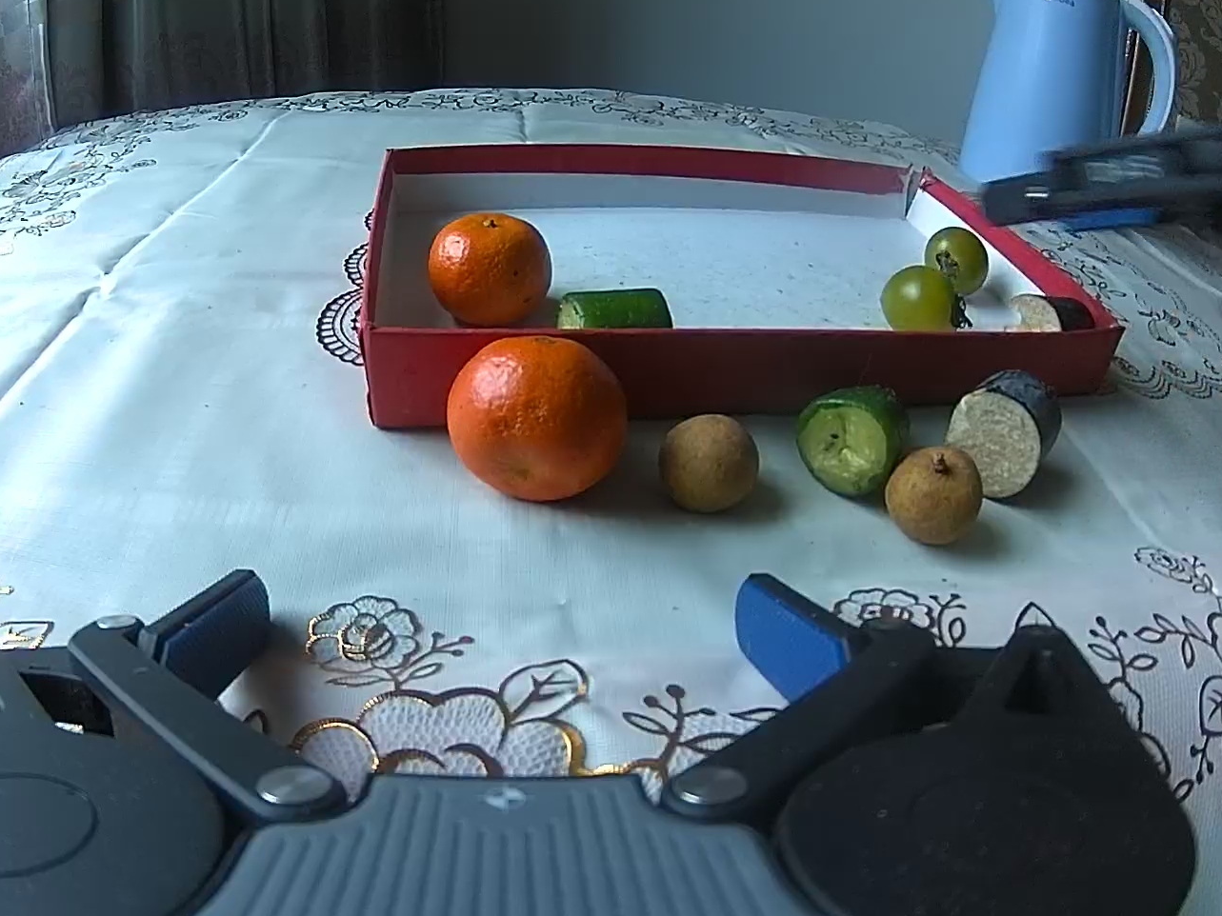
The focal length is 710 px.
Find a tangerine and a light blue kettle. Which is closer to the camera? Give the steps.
Tangerine: at (536, 418), depth ≈ 16.5 cm
Light blue kettle: at (1055, 61), depth ≈ 41.8 cm
Comparison: 16.5 < 41.8
Closer: tangerine
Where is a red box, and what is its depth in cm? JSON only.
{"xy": [716, 229], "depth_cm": 34.7}
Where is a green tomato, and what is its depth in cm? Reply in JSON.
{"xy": [954, 250], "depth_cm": 28.3}
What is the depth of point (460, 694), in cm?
13.7
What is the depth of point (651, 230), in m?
0.339
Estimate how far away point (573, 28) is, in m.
1.171
